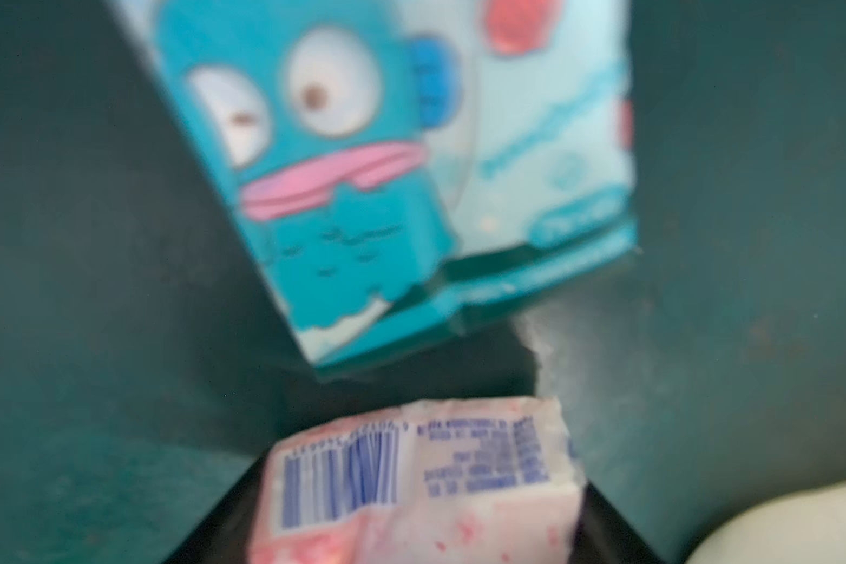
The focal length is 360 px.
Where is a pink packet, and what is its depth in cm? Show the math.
Position in the image: (421, 500)
Opposite edges: (260, 499), (581, 499)
Size in pixels = 581 − 260 = 321 px
Physical size ≈ 6.3 cm
Depth = focal length × physical size ÷ size in pixels = 360 × 6.3 ÷ 321 = 7.1 cm
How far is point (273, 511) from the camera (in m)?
0.07
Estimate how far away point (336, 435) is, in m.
0.08
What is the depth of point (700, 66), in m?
0.07
